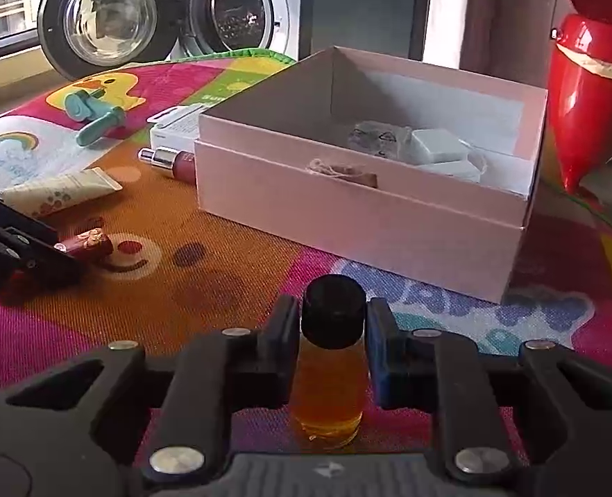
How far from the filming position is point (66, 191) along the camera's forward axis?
332 mm

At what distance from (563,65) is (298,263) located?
1.064 meters

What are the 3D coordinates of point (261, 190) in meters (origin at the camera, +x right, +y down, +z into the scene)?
(-0.027, -0.034, 0.307)

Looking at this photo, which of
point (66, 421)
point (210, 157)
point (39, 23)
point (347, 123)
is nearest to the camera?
point (66, 421)

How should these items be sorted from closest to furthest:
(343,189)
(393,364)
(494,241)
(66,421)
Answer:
(66,421) < (393,364) < (494,241) < (343,189)

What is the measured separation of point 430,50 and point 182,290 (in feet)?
3.725

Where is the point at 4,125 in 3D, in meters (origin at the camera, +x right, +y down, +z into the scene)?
(-0.300, -0.112, 0.440)

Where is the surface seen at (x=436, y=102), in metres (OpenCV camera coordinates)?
(0.112, -0.125, 0.423)

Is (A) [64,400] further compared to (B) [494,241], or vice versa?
(B) [494,241]

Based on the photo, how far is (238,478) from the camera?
0.057 metres

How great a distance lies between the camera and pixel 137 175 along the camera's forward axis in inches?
15.04

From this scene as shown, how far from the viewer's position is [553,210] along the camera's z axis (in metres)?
0.358

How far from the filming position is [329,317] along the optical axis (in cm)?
12.1

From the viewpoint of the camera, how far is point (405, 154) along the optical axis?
1.234 ft

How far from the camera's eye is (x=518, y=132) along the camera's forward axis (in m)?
0.402

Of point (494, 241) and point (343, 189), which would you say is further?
point (343, 189)

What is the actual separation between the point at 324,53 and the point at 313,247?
0.206 m

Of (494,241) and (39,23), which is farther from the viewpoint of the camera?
(39,23)

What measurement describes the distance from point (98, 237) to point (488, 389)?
257 mm

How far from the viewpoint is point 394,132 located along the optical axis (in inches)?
15.17

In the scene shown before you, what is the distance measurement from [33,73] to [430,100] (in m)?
2.186

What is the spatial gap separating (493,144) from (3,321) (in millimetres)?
390

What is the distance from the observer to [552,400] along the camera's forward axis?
0.068m
